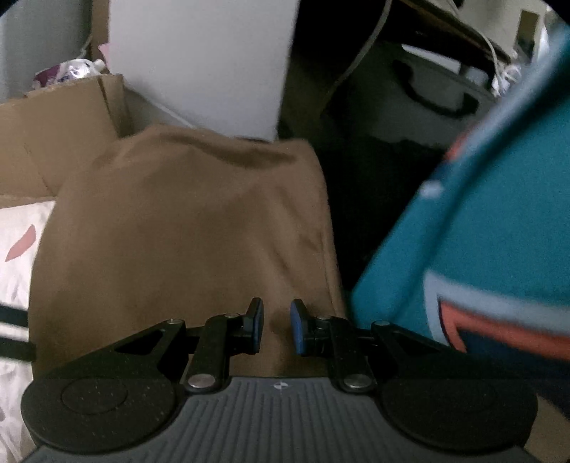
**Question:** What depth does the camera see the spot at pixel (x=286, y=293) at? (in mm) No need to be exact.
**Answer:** The range from the camera to the spot at pixel (x=286, y=293) is 178 mm.

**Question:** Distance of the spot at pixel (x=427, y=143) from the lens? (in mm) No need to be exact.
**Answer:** Measured from the camera, the spot at pixel (x=427, y=143) is 436 mm away.

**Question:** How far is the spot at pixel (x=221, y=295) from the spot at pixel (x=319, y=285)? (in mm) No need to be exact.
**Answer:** distance from the spot at pixel (x=221, y=295) to the spot at pixel (x=319, y=285) is roughly 67 mm

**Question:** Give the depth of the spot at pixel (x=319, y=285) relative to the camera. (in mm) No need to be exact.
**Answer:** Seen from the camera, the spot at pixel (x=319, y=285) lies at a depth of 182 mm.

